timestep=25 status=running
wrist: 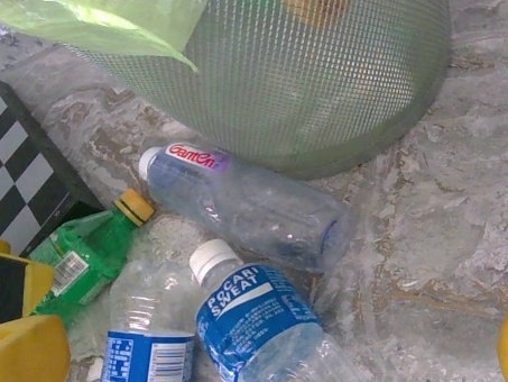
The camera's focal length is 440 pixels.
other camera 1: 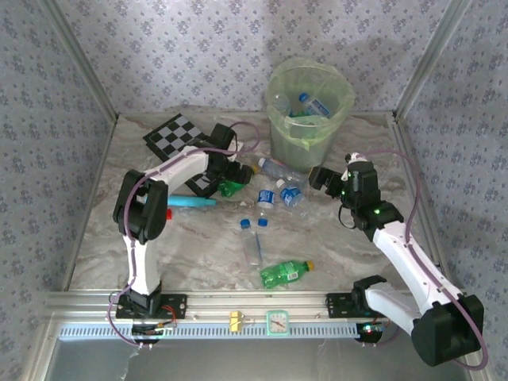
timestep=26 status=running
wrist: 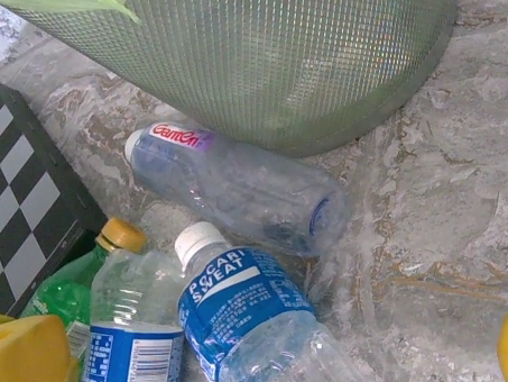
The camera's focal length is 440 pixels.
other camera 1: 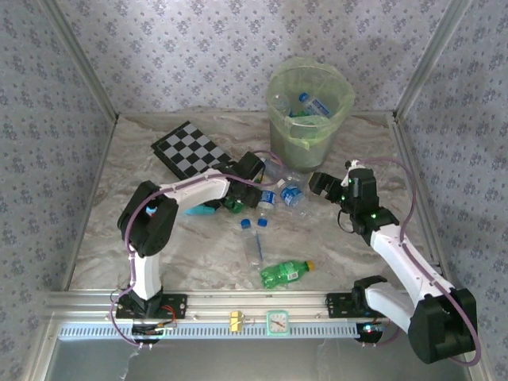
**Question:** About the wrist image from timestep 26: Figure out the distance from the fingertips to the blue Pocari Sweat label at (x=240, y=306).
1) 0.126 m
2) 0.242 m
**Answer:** 1

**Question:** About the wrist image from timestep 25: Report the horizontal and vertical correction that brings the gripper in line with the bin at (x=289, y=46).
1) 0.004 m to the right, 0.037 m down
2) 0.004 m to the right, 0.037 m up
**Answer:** 2

